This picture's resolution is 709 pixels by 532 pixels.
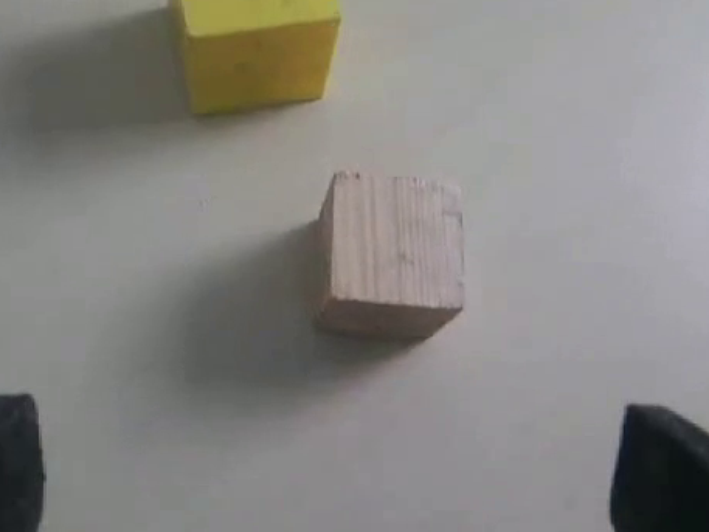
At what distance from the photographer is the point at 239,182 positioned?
0.328 meters

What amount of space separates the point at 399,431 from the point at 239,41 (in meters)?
0.165

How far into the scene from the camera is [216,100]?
325 millimetres

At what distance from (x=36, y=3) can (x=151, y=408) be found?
0.621ft

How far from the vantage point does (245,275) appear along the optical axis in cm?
31.6

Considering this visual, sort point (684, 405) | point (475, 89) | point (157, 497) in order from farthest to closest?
point (475, 89)
point (684, 405)
point (157, 497)

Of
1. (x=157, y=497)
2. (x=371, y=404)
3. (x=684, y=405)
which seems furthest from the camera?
(x=684, y=405)

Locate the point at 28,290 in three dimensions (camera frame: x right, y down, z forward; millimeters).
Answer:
(-128, 10, 298)

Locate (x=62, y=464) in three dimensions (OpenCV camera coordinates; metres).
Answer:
(-0.107, 0.073, 0.281)

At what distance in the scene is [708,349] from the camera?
0.342 meters

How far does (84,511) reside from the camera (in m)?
0.277

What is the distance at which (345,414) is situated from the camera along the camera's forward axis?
11.99 inches

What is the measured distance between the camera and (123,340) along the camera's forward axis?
299 millimetres

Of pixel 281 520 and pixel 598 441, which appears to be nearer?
pixel 281 520

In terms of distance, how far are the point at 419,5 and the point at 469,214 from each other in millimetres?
111

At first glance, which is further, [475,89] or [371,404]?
[475,89]

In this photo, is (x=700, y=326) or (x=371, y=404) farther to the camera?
(x=700, y=326)

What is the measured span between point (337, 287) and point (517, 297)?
0.100 m

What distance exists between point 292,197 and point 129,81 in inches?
3.51

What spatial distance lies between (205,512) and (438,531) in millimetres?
89

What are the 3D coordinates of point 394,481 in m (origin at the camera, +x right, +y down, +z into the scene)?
(0.016, 0.084, 0.300)

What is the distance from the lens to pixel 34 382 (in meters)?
0.288

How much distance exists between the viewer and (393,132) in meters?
0.350
